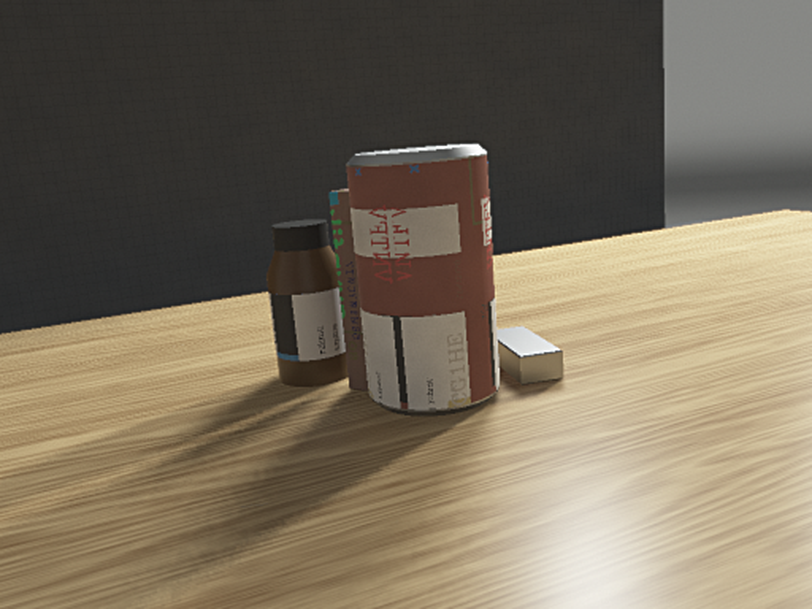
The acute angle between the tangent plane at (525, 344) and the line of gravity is 90°.
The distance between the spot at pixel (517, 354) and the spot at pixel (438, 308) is 6.8 centimeters.
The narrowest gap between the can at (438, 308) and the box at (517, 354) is 1.1 centimeters.
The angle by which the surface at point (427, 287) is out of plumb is 0°.
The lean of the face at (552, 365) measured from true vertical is 0°.
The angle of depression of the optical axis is 13°.
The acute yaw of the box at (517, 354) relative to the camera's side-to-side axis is 77°.
